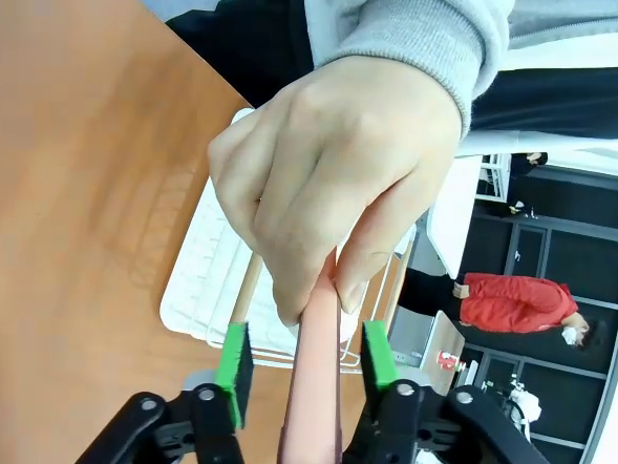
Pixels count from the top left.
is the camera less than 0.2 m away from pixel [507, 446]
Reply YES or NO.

YES

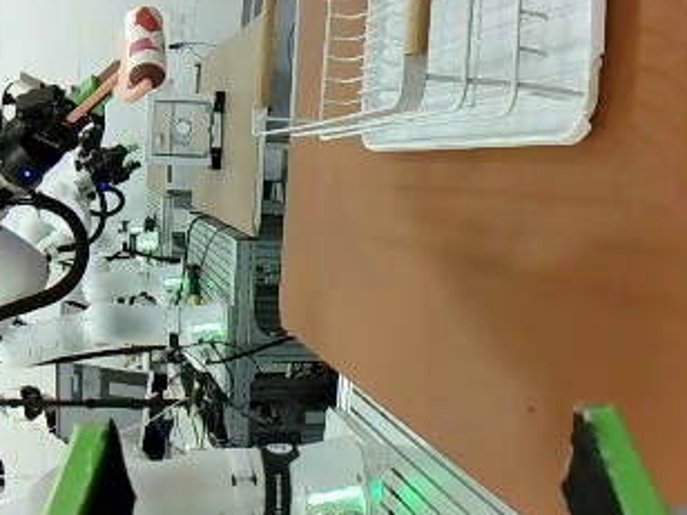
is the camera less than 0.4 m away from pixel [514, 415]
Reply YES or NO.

NO

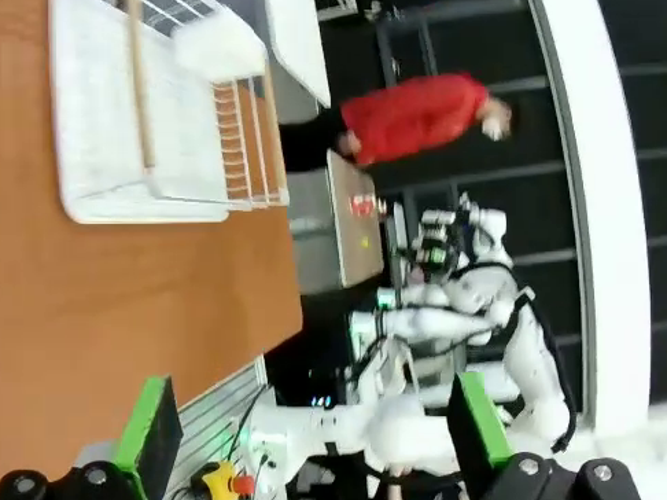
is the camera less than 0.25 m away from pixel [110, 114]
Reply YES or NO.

NO

